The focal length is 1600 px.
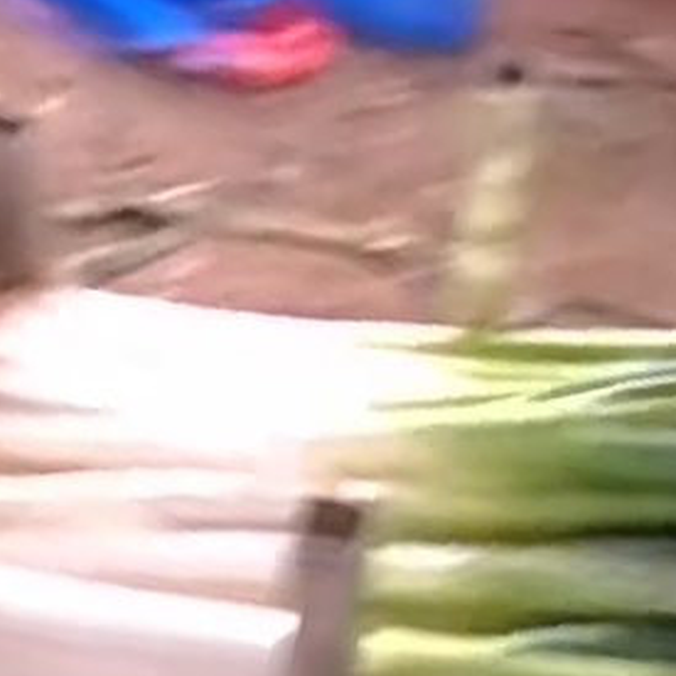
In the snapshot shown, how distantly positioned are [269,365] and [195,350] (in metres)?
0.036

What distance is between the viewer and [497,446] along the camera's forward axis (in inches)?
25.58

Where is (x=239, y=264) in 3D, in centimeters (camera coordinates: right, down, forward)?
(-7.2, -5.4, 119.1)

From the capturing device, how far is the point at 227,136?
1.272m

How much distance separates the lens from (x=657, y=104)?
4.388 feet

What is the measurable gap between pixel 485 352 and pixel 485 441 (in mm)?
113

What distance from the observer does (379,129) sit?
1246 mm

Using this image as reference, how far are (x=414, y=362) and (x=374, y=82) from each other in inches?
22.13

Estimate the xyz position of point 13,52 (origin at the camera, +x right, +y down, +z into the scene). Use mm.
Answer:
(-267, -234, 1347)

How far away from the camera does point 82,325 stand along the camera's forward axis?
75.9cm

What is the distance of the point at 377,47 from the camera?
1.301m

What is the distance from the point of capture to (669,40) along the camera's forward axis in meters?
1.397

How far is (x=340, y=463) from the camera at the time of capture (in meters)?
0.665

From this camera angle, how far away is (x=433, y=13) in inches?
51.82

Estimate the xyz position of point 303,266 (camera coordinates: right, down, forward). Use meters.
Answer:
(-0.025, -0.052, 1.182)
